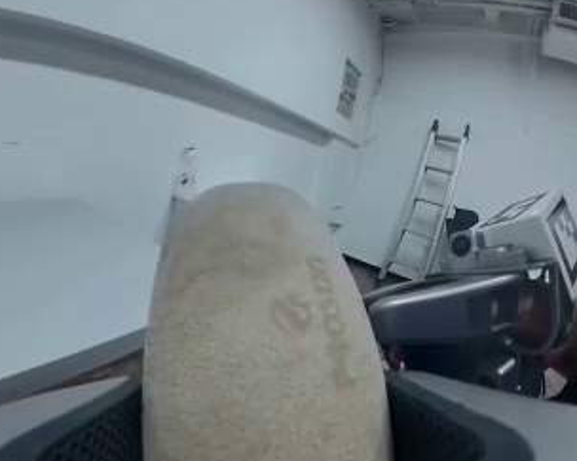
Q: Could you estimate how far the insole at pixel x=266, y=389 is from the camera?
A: 0.064m
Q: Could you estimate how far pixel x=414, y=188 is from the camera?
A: 2.945m
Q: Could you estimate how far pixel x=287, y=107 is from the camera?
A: 1.977m
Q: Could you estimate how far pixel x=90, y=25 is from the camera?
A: 0.821m
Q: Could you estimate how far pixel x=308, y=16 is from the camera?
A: 1.870m
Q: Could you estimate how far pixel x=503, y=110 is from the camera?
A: 2.535m
